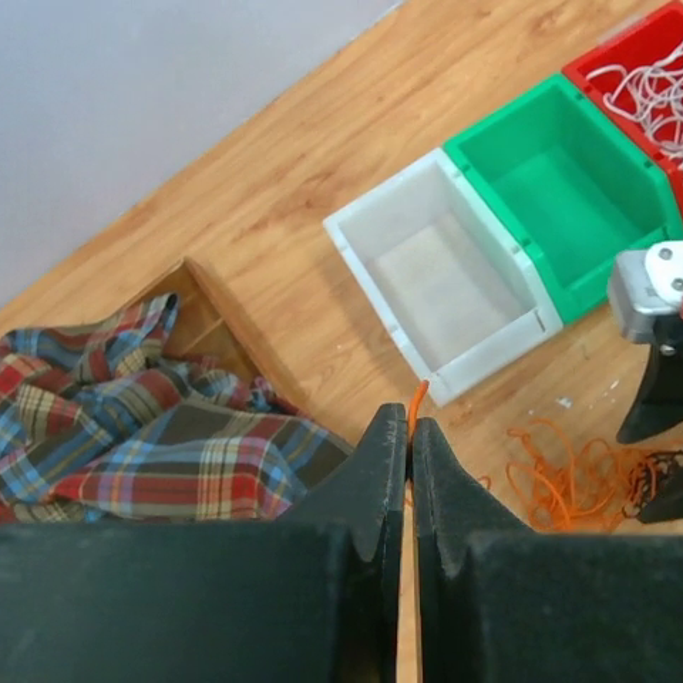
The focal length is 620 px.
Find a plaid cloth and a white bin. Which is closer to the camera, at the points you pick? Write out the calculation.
Plaid cloth: pixel (120, 433), depth ≈ 43.9 cm
White bin: pixel (438, 262), depth ≈ 57.4 cm
Comparison: 43.9 < 57.4
Answer: plaid cloth
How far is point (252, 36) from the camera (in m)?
0.632
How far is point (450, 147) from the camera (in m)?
0.520
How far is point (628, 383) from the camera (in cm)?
49.5
